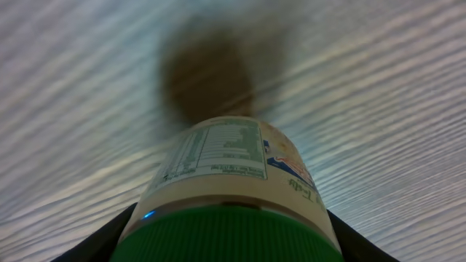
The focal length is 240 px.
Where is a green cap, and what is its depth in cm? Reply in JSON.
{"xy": [212, 233], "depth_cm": 5.3}
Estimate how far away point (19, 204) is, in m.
0.164
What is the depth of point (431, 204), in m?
0.189
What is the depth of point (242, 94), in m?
0.141
